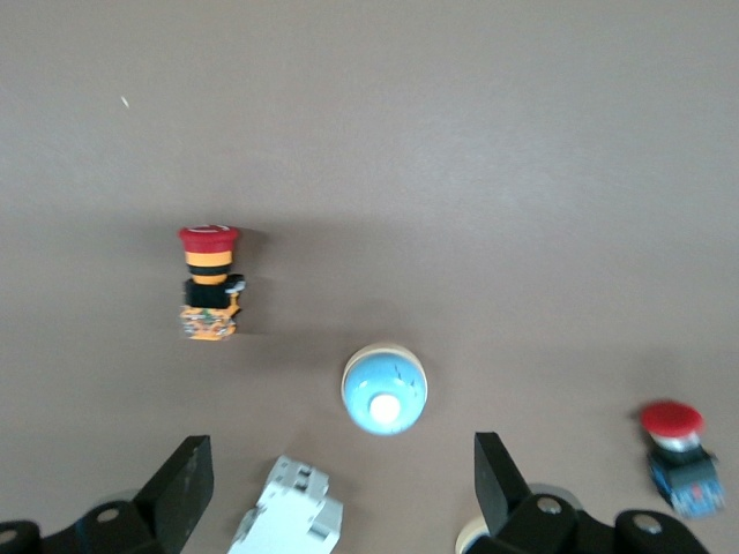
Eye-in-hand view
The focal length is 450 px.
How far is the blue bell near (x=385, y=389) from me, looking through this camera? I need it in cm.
Estimated at 30.6 cm.
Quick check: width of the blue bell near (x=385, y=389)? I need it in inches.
2.4 in wide.
